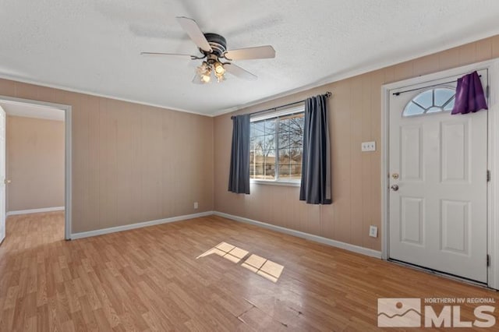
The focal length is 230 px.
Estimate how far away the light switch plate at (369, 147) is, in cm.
296.7
